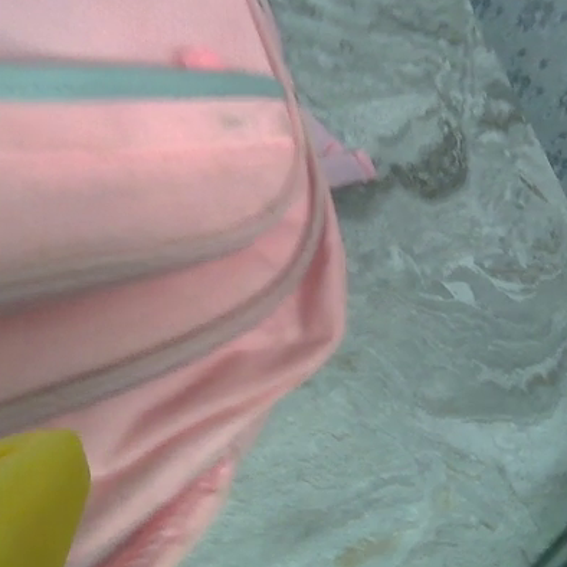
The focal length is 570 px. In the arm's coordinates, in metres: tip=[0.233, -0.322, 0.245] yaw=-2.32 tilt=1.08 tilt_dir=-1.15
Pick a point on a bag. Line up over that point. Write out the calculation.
Bag: pixel (74, 192)
Spot straight below the gripper: (144, 506)
Gap right in the image ≈ -0.048 m
Gap up in the image ≈ 0.074 m
Image right, in the arm's axes = (cos(yaw), sin(yaw)) = (cos(-2.32), sin(-2.32)) = (-0.681, -0.732)
Image up, in the arm's axes = (-sin(yaw), cos(yaw)) = (0.732, -0.681)
Move = gap right × image right + gap up × image up = -0.048 × (-0.681, -0.732) + 0.074 × (0.732, -0.681) = (0.087, -0.015) m
Target = tip + move = (0.233, -0.322) + (0.087, -0.015) = (0.320, -0.337) m
Length of the move = √(0.087² + (-0.015)²) = 0.088 m
Lined up before the move (within 0.02 m)? 0.088 ≥ 0.02, so no
